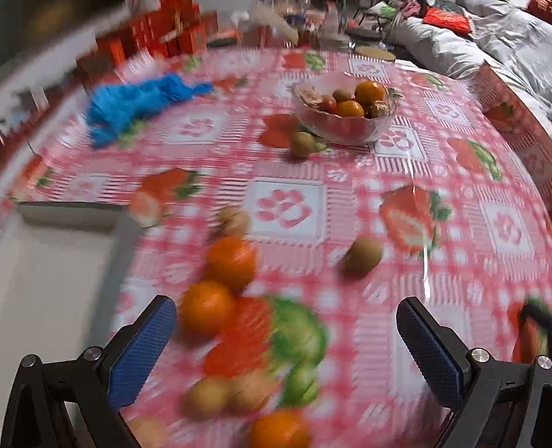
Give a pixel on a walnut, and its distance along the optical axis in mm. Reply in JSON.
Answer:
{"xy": [235, 220], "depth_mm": 203}

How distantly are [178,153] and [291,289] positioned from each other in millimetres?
207

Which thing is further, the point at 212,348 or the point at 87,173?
the point at 87,173

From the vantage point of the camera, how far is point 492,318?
0.530 ft

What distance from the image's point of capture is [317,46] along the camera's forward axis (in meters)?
0.595

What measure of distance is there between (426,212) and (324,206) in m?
0.103

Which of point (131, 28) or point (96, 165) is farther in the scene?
point (131, 28)

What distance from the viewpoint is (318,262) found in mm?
205

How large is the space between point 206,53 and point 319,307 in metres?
0.576

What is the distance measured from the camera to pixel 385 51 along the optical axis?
0.552m

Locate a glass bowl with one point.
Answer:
[344, 110]

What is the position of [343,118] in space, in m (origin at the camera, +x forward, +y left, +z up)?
(0.239, -0.066, 0.103)

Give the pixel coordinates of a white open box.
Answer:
(45, 263)

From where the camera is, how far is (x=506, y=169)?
10.58 inches

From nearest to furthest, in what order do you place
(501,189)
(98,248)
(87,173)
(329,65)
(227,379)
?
(227,379)
(98,248)
(501,189)
(87,173)
(329,65)

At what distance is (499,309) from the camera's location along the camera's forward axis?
16.5 cm

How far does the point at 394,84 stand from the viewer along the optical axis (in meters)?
0.396

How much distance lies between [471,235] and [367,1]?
5.121 m

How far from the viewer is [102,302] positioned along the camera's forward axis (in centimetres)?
17.0

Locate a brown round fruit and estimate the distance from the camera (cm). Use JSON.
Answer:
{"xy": [363, 254], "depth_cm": 18.6}

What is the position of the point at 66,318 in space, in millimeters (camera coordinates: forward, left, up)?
(171, 188, -85)
